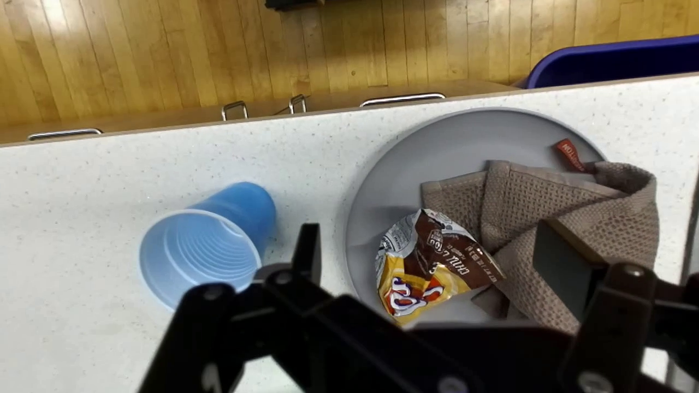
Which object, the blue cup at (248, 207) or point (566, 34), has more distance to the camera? My answer is point (566, 34).
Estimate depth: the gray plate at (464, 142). Somewhere near 36.1cm.
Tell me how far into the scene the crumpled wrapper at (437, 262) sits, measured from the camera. The camera is 35.4cm from the crumpled wrapper at (437, 262).
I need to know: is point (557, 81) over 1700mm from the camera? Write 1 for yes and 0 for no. 0
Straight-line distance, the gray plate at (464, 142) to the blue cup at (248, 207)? approx 19.8cm
